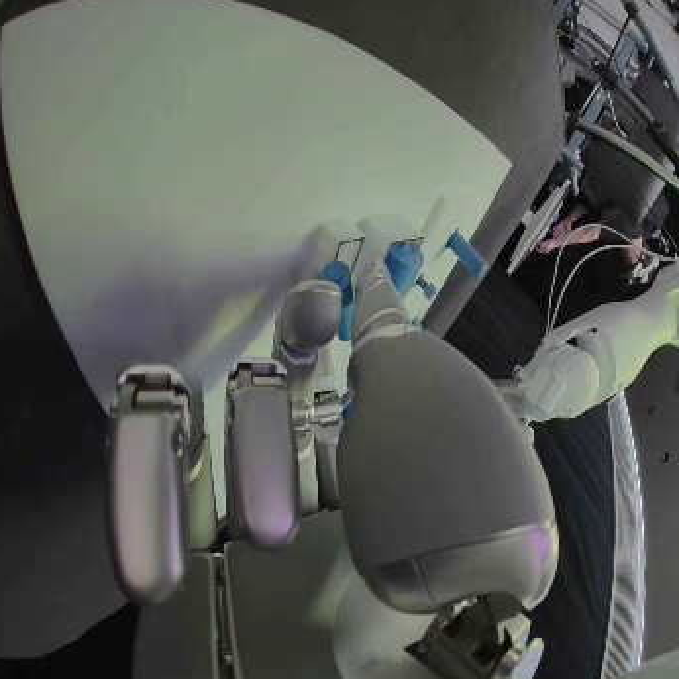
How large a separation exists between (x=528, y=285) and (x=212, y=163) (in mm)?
2732

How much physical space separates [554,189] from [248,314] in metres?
1.800

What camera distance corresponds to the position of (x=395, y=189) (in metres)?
0.140

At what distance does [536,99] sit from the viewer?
0.184 metres

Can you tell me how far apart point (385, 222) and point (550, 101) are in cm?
30.2

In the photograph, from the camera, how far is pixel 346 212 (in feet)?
0.414

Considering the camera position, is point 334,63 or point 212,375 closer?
point 334,63

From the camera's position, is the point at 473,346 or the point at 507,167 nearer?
the point at 507,167

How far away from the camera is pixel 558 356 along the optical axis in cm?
28.4

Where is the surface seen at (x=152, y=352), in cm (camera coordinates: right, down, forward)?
(-7.5, 0.3, 9.1)

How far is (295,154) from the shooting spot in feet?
0.288

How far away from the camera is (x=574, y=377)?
0.261 m

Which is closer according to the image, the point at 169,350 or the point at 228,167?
the point at 228,167

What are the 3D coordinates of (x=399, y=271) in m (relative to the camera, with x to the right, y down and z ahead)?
(0.034, -0.031, 0.146)

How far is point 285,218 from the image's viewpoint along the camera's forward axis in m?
0.103

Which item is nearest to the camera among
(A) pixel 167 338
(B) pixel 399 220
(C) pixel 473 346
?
(A) pixel 167 338

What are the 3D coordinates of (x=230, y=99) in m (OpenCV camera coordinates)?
(-0.032, -0.056, 0.061)

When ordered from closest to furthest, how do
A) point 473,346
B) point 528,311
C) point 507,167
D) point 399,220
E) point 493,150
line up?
point 399,220 < point 493,150 < point 507,167 < point 473,346 < point 528,311

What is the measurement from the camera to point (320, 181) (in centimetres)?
10.4

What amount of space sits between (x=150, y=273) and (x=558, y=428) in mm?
2143

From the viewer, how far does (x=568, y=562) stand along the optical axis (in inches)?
35.00

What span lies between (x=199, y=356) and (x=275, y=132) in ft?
0.271

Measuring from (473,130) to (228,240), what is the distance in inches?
6.96
